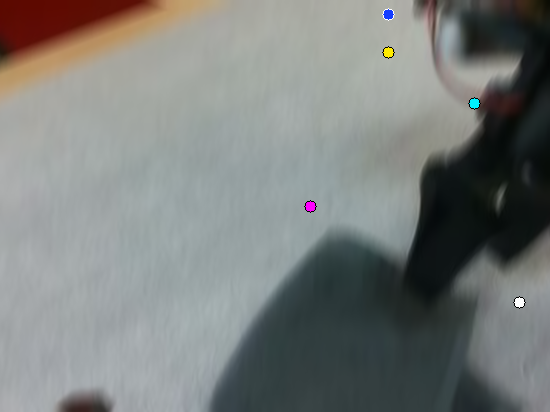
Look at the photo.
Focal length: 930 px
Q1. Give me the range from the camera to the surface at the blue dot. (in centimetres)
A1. around 68 cm

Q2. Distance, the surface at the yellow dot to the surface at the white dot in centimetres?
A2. around 22 cm

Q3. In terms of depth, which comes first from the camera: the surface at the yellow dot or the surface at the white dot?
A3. the surface at the white dot

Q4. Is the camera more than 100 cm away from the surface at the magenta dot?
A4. no

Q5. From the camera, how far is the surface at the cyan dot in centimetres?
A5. around 62 cm

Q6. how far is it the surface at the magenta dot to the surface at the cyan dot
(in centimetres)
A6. around 14 cm

